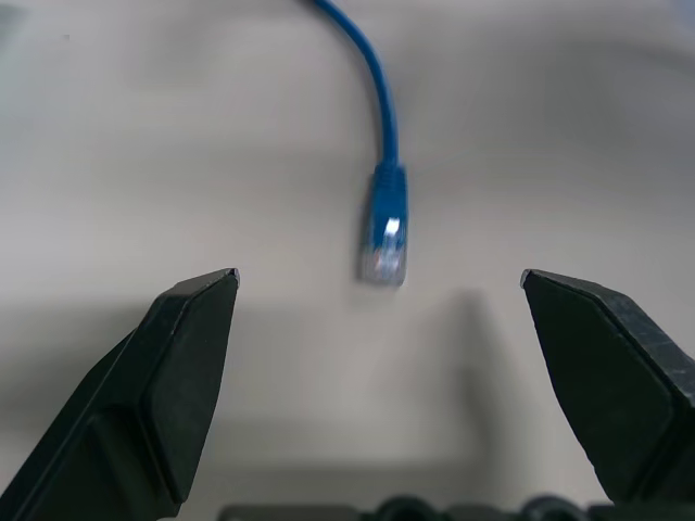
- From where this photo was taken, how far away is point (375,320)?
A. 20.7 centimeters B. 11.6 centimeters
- B. 11.6 centimeters
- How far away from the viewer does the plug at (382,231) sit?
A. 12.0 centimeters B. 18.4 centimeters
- A. 12.0 centimeters
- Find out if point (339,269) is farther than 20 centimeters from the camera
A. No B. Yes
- A. No
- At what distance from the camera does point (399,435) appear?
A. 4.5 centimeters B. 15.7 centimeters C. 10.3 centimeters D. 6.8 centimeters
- C. 10.3 centimeters
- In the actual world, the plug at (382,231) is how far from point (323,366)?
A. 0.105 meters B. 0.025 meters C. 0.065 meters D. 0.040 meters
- D. 0.040 meters
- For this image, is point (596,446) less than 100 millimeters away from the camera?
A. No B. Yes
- B. Yes
